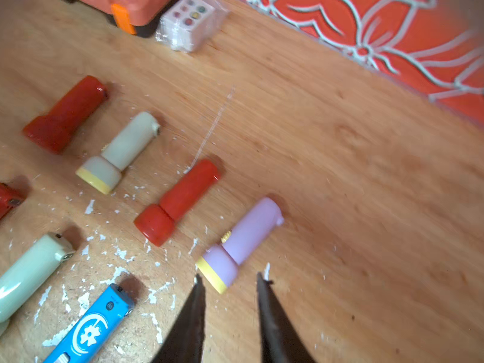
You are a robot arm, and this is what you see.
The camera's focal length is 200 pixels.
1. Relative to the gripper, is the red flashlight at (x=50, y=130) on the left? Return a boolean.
True
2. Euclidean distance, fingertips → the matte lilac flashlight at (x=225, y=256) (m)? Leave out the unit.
0.148
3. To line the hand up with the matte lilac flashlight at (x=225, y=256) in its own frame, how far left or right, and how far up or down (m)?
0.007 to the left; 0.097 down
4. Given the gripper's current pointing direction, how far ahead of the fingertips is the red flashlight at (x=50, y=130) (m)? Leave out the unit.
0.210
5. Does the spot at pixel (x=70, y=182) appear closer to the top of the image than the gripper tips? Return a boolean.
True
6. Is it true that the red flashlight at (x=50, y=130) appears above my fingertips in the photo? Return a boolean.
True
